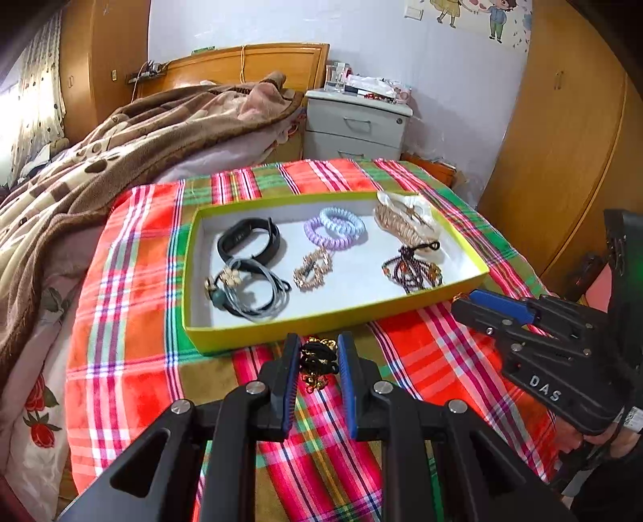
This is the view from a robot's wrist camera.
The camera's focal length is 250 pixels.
the camera and the grey nightstand near (x=357, y=124) more than 100 centimetres apart? No
Give the depth of the gold clip near (x=314, y=269) relative to the camera. I need it in cm. 22.3
What's the depth of the plaid cloth near (x=133, y=361) in this frame (cm)? 14.4
Determine whether pixel (x=392, y=111) is positioned at a distance of less than 40 centimetres from the camera. No
what is distance between the yellow-green tray near (x=321, y=327) and the plaid cloth near (x=133, y=361)
I need it in cm. 15.2
Give me the range from the camera to the yellow-green tray near (x=321, y=327). I need it in cm. 17.5
Can you tell me whether pixel (x=353, y=484) or pixel (x=503, y=153) is closer to the camera? pixel (x=353, y=484)
What's the distance from my viewpoint to pixel (x=442, y=367) (cm)? 17.3
